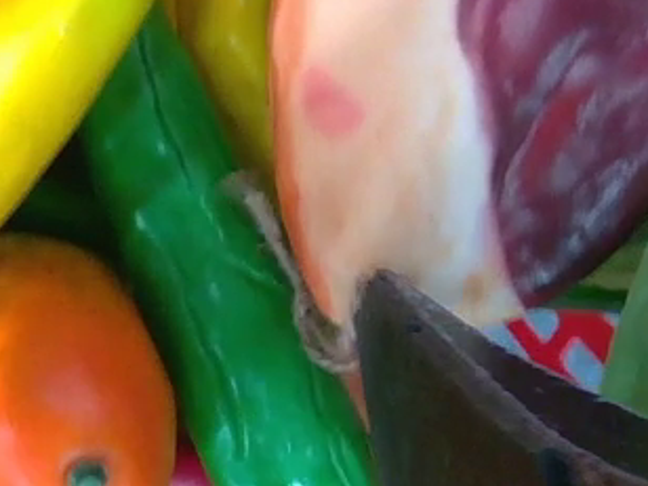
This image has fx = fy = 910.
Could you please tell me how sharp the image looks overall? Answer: Rather soft and slightly blurry
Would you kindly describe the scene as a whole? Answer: This is a close-up of a pile of shiny, colourful items that look like produce, in yellow, green and orange. Beside them is a cream and dark red piece that resembles a cut of meat, with some string near its lower end.
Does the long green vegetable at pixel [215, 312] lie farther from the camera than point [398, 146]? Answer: yes
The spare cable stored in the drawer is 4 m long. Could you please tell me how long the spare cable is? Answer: 4 m
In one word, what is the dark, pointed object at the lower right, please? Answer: Gripper
